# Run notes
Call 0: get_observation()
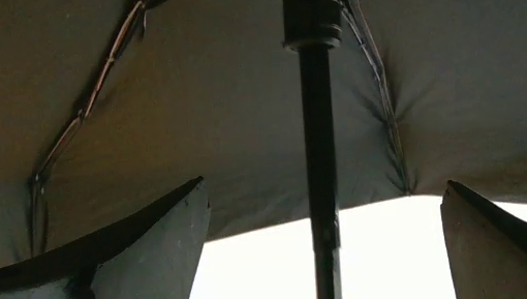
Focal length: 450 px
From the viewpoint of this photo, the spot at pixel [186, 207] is 13.2 centimetres away.
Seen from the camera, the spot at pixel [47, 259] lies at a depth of 9.0 centimetres.
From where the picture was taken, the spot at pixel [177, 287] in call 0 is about 12.3 centimetres away.
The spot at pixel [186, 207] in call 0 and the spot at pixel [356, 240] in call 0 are 73.5 centimetres apart.
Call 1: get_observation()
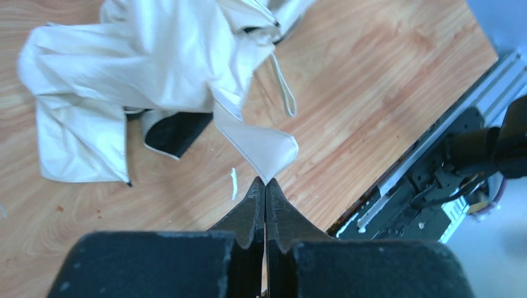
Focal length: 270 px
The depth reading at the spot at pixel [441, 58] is 44.1 centimetres.
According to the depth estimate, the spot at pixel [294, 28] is 34.4 centimetres from the camera.
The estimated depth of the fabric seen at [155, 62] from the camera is 16.6 centimetres.
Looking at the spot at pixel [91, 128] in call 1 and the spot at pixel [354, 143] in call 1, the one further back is the spot at pixel [354, 143] in call 1.
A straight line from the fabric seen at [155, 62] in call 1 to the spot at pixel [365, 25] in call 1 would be 33.3 centimetres long.
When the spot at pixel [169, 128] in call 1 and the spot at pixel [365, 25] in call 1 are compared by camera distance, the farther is the spot at pixel [365, 25] in call 1.
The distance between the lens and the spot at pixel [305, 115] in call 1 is 33.1 centimetres.
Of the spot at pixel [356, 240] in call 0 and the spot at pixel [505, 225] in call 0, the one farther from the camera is the spot at pixel [356, 240] in call 0.
